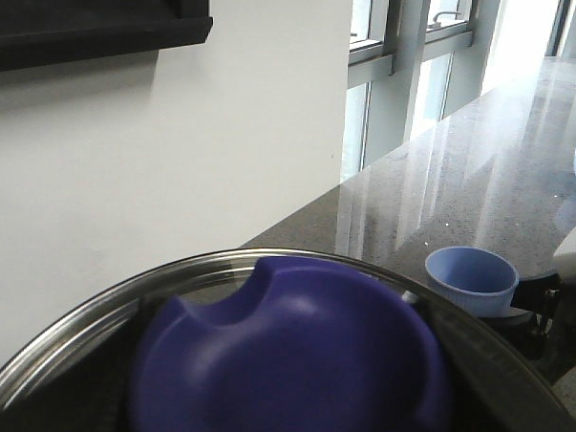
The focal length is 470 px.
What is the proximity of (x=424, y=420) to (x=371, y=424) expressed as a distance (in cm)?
1.1

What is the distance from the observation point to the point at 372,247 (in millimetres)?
698

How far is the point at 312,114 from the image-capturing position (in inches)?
28.79

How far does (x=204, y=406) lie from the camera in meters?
0.10

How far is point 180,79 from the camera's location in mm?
495

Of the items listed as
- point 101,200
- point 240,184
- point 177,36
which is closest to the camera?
point 177,36

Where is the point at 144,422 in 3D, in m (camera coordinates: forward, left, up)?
(0.084, 0.025, -0.036)

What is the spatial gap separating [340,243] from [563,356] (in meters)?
0.35

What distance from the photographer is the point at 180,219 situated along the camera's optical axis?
22.37 inches

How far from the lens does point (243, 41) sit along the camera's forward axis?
0.55m

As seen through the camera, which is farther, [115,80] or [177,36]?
[115,80]

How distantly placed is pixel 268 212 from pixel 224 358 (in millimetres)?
623

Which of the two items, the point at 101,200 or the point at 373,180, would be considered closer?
the point at 101,200

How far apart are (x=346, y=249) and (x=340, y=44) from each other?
31.9 centimetres

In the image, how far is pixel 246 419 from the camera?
0.313 feet

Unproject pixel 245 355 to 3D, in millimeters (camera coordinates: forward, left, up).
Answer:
(104, 9, -30)

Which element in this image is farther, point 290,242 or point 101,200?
point 290,242

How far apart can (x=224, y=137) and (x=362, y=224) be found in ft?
0.93

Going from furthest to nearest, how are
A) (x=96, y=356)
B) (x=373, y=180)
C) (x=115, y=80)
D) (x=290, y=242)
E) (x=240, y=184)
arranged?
(x=373, y=180) > (x=290, y=242) > (x=240, y=184) > (x=115, y=80) > (x=96, y=356)

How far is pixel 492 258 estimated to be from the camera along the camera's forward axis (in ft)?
1.65

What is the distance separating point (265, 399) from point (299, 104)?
0.63 m

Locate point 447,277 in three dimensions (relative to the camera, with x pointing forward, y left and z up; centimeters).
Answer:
(51.0, -17.1, -6.6)

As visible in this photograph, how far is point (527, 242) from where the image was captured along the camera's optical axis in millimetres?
717
